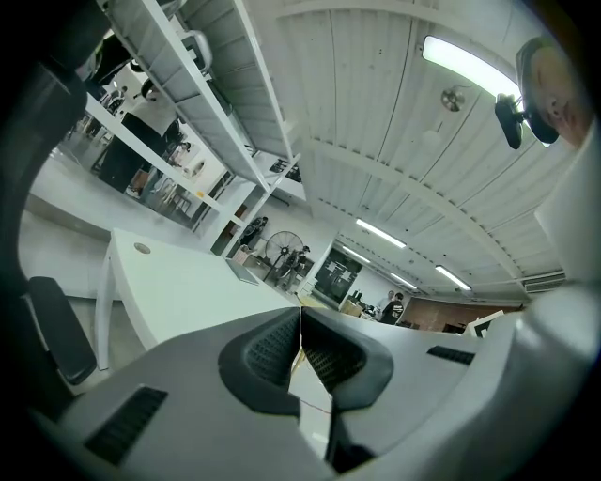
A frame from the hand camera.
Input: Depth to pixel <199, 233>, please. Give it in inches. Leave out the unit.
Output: 58
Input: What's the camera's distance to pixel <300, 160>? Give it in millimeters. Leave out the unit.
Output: 2664
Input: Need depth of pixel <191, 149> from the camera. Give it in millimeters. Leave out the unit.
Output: 3555
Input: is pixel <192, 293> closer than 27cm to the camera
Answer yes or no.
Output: No
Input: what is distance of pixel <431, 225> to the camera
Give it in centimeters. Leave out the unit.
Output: 226
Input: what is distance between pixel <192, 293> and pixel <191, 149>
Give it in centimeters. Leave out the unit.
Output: 560
